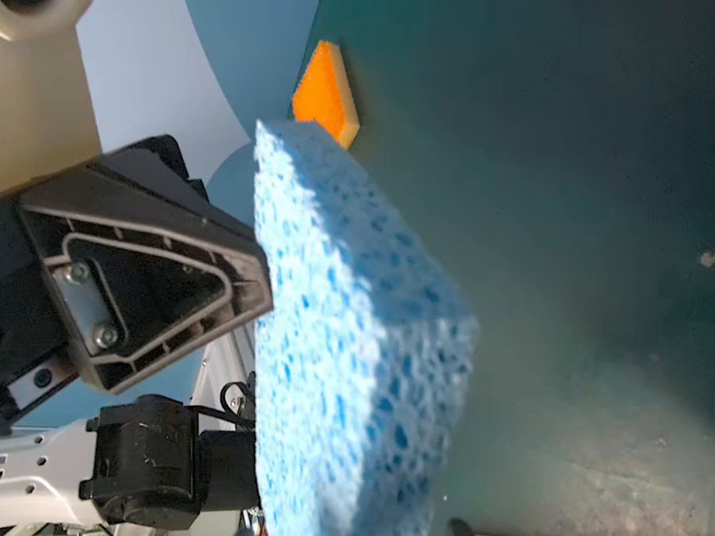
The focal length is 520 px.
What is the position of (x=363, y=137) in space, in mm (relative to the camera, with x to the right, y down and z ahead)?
(5, -102, 430)

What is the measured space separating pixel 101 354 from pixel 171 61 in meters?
0.533

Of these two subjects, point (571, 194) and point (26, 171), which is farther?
point (571, 194)

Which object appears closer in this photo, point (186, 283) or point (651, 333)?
point (186, 283)

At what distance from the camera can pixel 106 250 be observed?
5.81 inches

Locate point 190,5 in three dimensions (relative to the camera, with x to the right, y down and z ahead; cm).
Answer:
(-19.0, -28.1, 58.2)

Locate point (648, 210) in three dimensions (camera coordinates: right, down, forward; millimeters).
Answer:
(115, -22, 210)

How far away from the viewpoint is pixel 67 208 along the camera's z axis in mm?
138

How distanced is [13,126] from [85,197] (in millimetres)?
27

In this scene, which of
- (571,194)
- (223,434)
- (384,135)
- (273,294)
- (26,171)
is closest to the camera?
(273,294)

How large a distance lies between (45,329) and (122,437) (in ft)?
0.902

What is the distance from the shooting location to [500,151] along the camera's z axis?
28.8 centimetres

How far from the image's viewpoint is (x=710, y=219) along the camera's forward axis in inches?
7.48

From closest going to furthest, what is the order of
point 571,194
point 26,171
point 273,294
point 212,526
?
1. point 273,294
2. point 26,171
3. point 571,194
4. point 212,526

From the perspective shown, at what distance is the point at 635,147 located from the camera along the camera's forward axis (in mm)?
219

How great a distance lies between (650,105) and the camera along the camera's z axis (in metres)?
0.216

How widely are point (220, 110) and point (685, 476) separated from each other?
0.596 meters

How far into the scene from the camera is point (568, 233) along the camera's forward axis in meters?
0.241

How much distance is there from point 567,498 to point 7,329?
215mm

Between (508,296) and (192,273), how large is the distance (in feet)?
0.568

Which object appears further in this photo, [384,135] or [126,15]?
[126,15]

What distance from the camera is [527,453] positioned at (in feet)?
0.799

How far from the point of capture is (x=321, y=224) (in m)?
0.086
